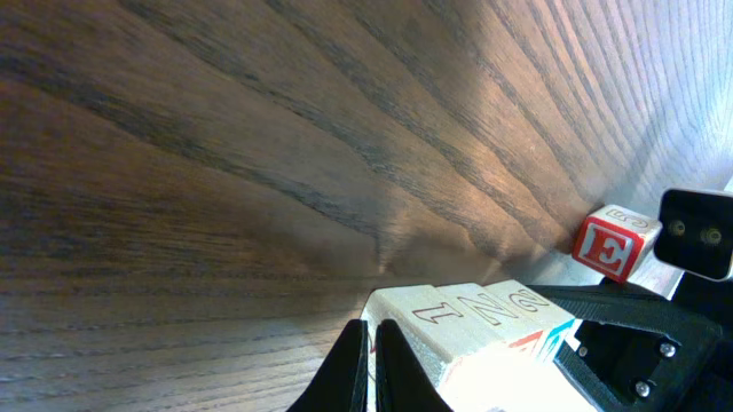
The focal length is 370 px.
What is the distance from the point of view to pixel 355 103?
0.08 m

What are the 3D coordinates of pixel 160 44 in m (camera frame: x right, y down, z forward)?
(-0.030, -0.023, 0.053)

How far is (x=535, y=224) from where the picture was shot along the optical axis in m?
0.17

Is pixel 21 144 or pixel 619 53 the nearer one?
pixel 21 144

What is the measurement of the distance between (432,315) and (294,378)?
0.144 ft

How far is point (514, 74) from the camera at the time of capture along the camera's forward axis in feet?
0.37

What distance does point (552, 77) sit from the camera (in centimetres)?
12.7

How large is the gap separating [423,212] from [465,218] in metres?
0.02

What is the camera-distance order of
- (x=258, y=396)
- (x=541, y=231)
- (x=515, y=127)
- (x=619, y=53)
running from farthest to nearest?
(x=541, y=231)
(x=619, y=53)
(x=515, y=127)
(x=258, y=396)

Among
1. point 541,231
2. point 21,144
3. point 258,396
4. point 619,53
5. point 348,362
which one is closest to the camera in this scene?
point 21,144

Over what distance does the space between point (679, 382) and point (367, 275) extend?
15.8 centimetres

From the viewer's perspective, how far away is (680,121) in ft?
0.88

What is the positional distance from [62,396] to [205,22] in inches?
2.71

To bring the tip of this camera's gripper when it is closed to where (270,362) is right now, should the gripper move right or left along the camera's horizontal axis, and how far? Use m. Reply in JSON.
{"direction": "left", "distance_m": 0.025}

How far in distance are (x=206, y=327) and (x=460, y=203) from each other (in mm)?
82

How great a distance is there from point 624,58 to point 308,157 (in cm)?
15.8

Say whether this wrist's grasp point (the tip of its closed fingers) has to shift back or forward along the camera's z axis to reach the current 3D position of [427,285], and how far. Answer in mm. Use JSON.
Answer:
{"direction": "forward", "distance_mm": 35}

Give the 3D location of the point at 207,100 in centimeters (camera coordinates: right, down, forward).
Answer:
(-2.6, -1.7, 6.0)

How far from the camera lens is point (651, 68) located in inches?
7.26

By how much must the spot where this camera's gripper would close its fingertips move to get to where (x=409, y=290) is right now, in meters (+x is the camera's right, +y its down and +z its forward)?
(0.014, -0.007, 0.026)

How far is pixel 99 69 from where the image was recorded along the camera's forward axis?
5.0 centimetres

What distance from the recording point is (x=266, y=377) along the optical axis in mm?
97

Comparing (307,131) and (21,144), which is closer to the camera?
(21,144)

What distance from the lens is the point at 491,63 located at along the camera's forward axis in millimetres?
103

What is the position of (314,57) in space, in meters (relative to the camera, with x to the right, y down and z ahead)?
(-0.010, -0.028, 0.069)

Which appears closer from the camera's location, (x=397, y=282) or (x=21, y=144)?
(x=21, y=144)

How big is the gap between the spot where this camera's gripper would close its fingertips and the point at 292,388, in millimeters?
30
